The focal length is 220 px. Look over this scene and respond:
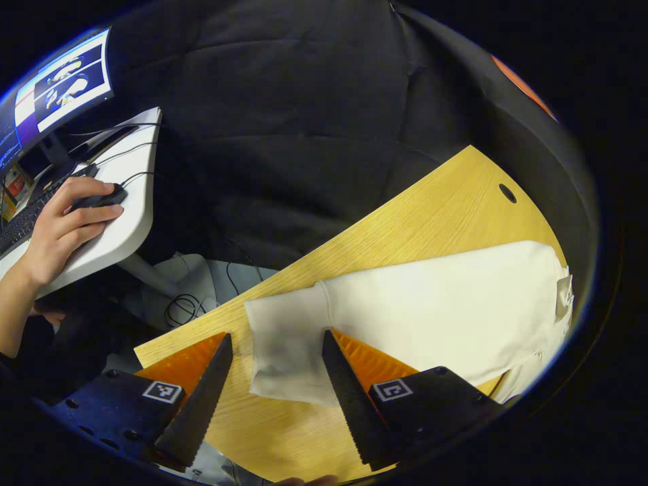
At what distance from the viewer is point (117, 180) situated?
22.6cm

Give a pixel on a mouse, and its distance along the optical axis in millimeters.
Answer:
(100,200), 160 millimeters

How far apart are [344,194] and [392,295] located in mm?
708

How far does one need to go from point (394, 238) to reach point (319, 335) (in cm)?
12.3

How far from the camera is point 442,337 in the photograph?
0.502 feet

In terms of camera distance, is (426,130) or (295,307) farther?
(426,130)

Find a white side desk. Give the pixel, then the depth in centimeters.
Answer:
[121, 230], 17.7 centimeters

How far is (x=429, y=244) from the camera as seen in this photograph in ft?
0.686

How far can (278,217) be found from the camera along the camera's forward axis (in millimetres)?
934

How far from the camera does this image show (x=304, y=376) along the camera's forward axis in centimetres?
12.6

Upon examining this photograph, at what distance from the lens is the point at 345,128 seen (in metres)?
0.586

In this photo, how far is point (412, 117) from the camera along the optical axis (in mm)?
520

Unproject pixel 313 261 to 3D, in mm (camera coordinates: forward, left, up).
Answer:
(177, 8, -17)

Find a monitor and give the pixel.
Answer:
(40,102)

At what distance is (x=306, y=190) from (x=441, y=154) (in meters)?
0.523

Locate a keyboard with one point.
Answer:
(22,223)

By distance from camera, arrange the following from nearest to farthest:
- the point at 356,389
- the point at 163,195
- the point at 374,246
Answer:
the point at 356,389 < the point at 374,246 < the point at 163,195

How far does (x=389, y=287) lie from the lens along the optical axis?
169mm

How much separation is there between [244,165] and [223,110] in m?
0.244

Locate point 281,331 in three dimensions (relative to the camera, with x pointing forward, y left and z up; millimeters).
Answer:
(140, 28, -71)

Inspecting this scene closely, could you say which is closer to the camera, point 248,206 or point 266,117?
point 266,117
